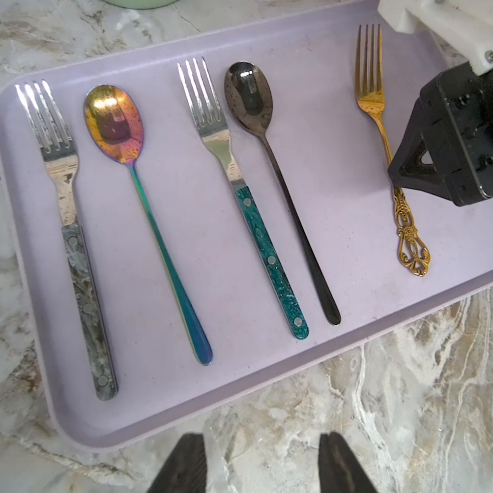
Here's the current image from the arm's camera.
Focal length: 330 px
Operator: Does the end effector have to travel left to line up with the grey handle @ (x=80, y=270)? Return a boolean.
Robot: True
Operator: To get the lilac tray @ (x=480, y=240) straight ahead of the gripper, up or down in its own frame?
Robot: Down
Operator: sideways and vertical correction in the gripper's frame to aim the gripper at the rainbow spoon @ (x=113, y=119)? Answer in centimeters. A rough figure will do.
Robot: 11 centimeters left / 6 centimeters up
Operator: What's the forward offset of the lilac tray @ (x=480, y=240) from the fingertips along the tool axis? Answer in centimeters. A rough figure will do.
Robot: About 19 centimeters
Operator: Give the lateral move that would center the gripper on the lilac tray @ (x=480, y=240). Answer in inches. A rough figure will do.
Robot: 7 inches right
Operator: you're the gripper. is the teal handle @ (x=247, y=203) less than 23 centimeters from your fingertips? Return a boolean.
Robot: True
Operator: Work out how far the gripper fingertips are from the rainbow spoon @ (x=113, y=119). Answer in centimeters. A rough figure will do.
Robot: About 24 centimeters
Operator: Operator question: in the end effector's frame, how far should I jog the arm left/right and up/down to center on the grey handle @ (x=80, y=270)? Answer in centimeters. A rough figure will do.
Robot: 13 centimeters left / 2 centimeters down
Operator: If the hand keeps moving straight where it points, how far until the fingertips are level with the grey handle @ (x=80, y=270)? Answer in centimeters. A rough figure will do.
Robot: About 14 centimeters
